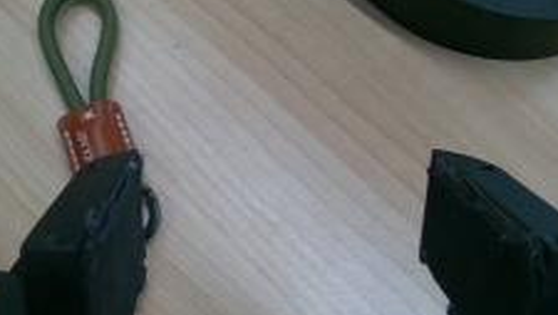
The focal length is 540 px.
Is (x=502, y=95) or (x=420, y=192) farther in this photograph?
(x=502, y=95)

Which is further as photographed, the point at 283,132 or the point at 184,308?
the point at 283,132

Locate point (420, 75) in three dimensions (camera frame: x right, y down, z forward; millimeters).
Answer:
(60, -35, 237)

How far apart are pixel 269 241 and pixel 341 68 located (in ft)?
0.272

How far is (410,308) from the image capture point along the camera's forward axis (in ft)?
0.649

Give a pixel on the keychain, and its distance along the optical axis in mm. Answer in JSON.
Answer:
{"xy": [88, 70], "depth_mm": 223}

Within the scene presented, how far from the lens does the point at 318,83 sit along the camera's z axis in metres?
0.231

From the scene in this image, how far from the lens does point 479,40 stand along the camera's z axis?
234 mm

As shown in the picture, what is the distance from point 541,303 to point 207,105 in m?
0.168

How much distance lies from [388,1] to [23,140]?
16.5 cm

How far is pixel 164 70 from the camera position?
0.226 meters

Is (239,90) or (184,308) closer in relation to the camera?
(184,308)

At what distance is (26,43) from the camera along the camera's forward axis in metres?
0.225

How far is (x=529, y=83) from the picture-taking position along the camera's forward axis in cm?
24.0

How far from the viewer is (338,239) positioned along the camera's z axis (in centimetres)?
20.5

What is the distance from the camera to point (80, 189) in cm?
8.2

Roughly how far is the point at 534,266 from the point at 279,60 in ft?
0.571

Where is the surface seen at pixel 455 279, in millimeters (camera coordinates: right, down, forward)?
(28, 20, 90)
